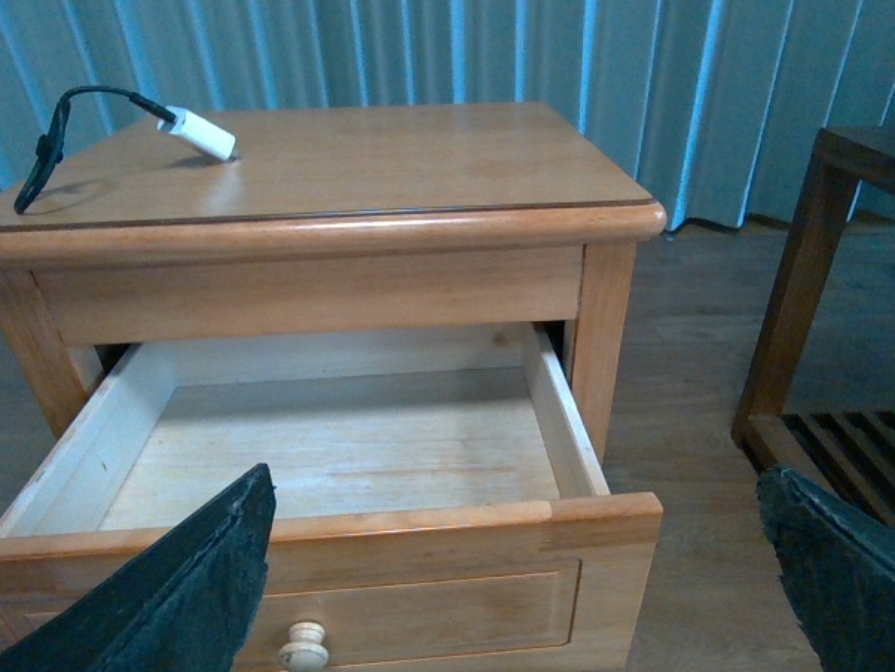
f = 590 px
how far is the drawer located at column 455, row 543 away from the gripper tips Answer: That's about 20.3 cm.
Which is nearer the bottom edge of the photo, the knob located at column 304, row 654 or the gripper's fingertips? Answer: The knob located at column 304, row 654 is closer to the bottom edge than the gripper's fingertips.
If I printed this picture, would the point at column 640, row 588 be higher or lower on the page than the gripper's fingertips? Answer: The point at column 640, row 588 is lower in the picture.
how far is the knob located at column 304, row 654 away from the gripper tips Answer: That's about 25.2 cm.
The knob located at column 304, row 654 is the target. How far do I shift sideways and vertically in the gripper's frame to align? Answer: You'd move 8.7 cm to the left and 21.4 cm down.
